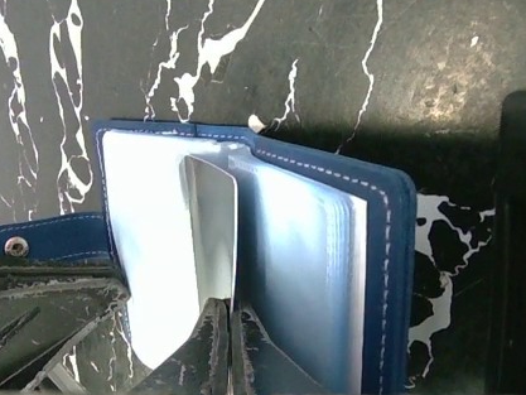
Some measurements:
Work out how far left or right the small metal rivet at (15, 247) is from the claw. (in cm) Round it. left by 9
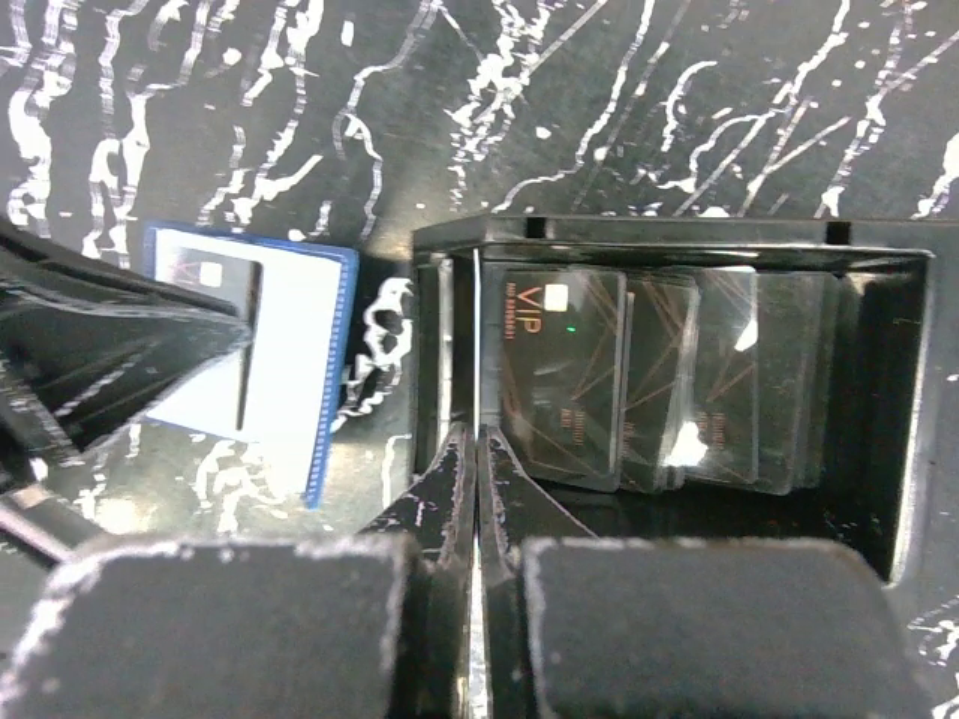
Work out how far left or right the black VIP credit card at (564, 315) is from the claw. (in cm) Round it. right by 4
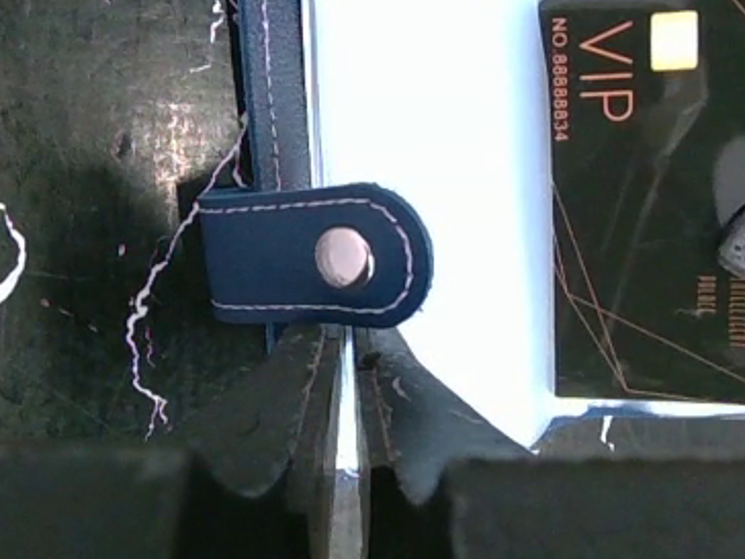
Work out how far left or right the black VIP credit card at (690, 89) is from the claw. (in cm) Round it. right by 7
